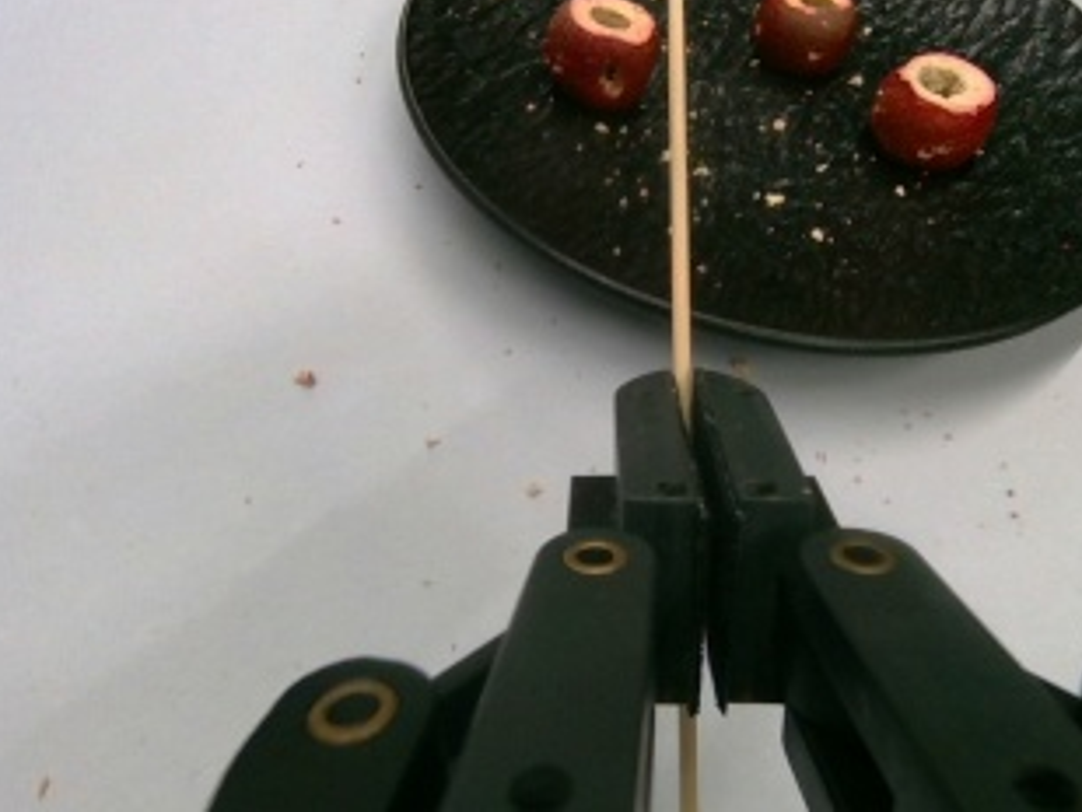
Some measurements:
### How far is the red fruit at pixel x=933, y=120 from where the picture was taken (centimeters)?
19.3

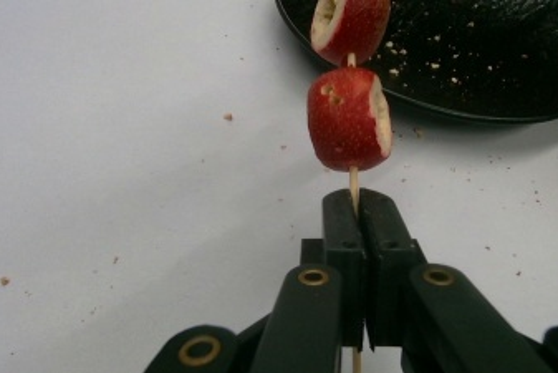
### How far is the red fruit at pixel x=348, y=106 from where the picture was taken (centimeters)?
9.0

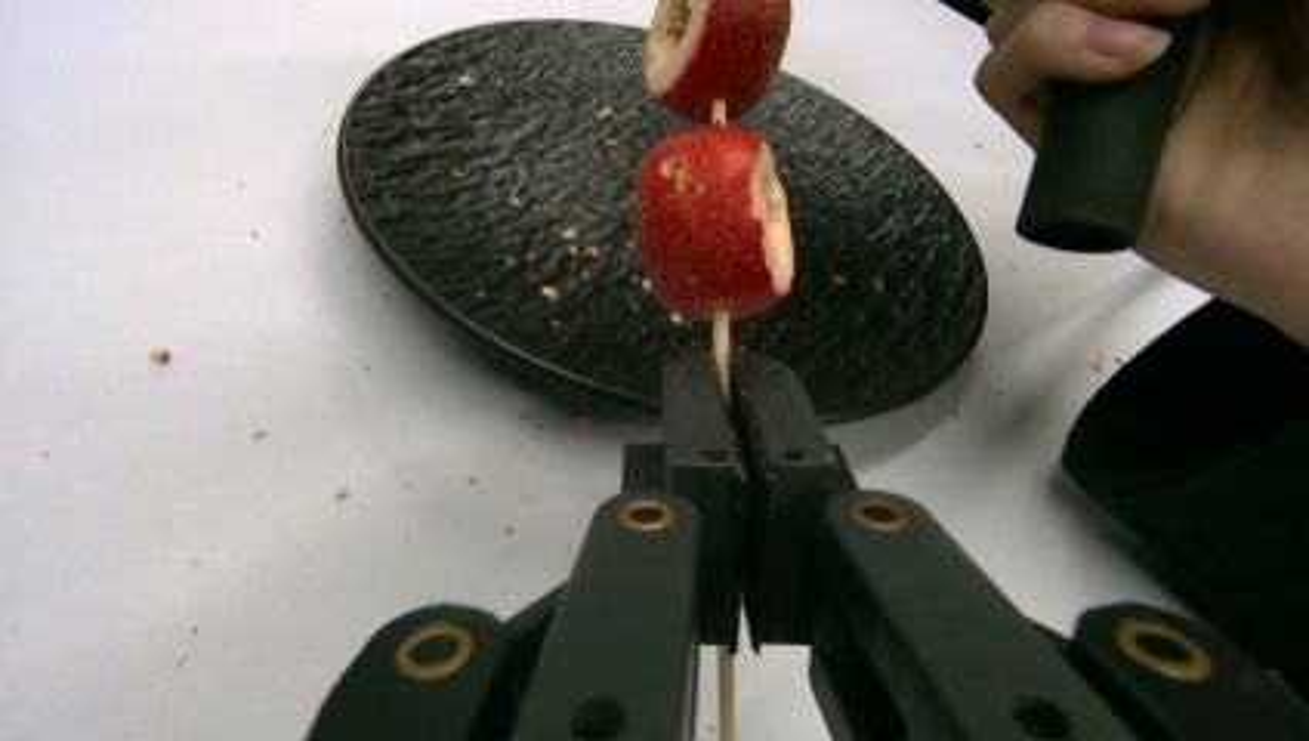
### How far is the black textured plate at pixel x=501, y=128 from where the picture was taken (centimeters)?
22.8

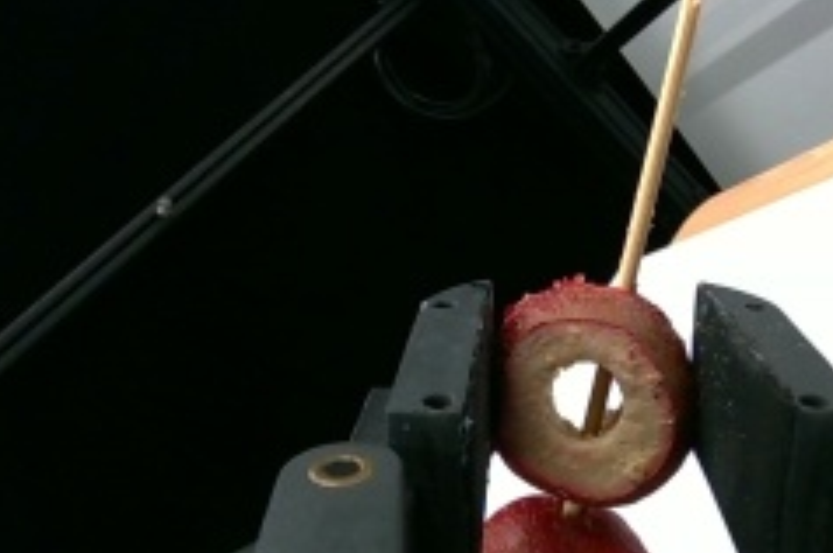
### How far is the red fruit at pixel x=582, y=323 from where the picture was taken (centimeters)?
8.8

